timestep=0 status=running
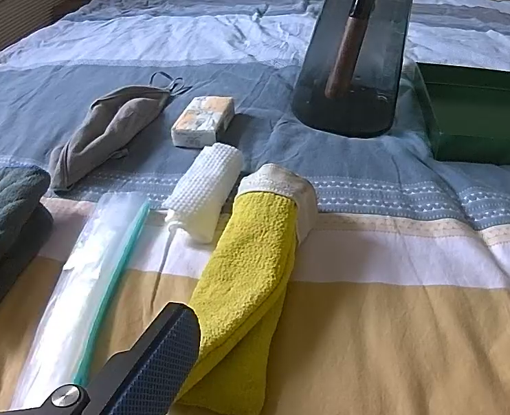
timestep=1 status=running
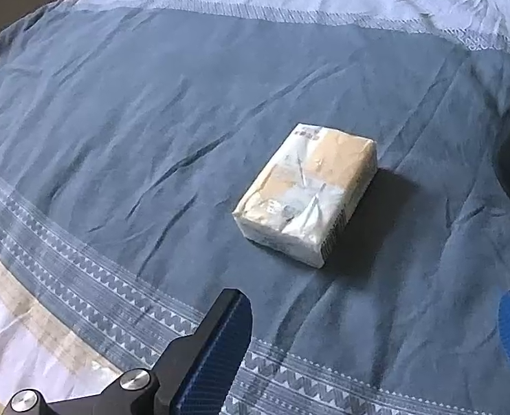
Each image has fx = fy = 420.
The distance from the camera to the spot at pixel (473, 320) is 157 mm.
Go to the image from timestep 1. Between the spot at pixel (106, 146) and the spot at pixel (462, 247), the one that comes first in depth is the spot at pixel (462, 247).
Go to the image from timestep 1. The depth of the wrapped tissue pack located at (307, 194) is 191 mm.
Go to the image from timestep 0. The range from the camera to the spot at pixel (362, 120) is 525 mm.
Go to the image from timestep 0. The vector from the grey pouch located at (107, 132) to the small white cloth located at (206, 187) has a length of 166 mm.
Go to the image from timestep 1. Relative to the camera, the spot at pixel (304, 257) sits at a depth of 190 mm.
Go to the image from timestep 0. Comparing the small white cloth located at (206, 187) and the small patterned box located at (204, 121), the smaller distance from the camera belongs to the small white cloth.
